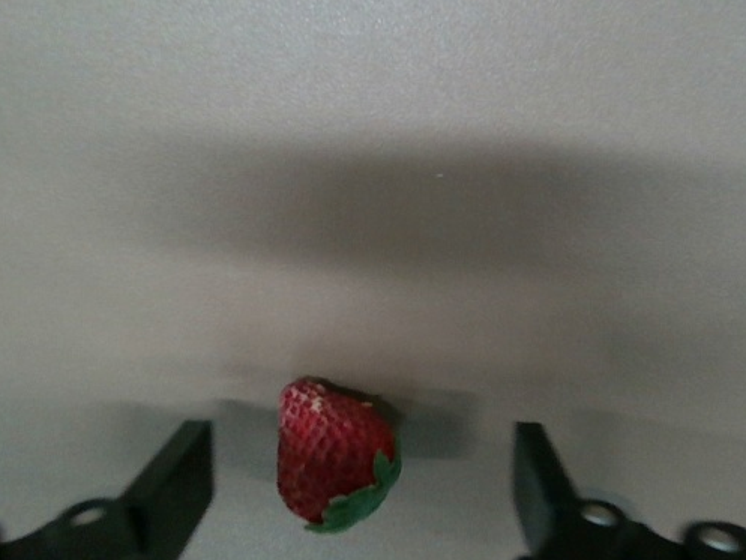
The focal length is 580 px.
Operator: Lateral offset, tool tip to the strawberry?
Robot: Left 4 millimeters
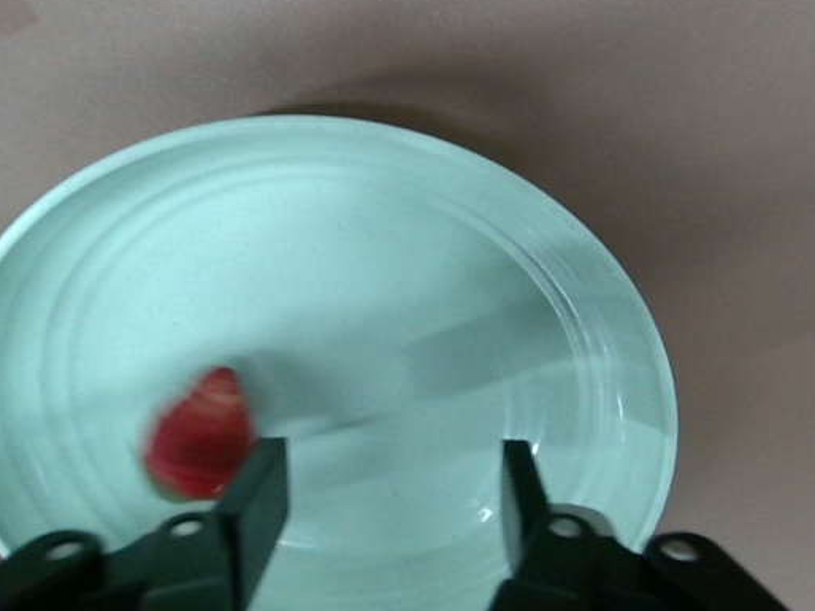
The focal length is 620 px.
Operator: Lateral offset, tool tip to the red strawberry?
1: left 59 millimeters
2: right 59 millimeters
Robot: 1
